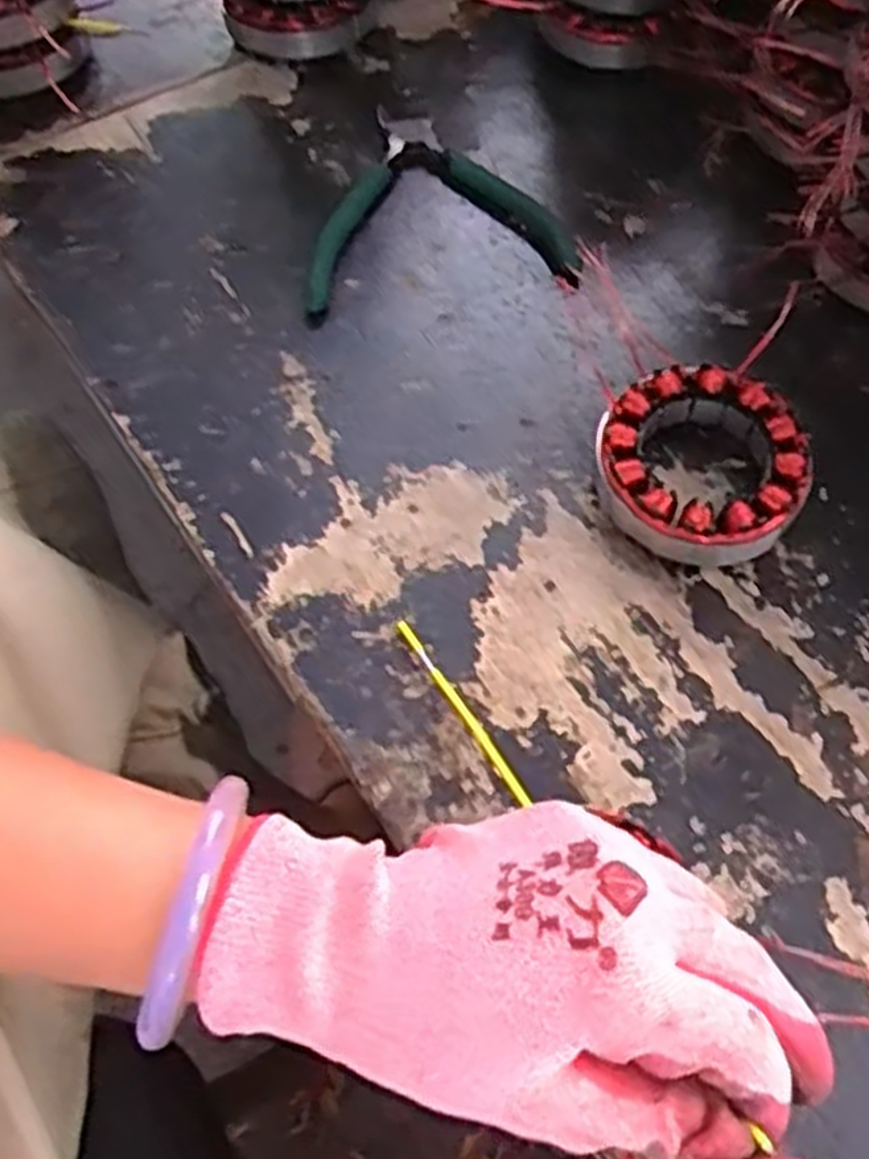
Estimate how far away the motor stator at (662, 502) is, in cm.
42.8
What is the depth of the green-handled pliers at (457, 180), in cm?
51.7
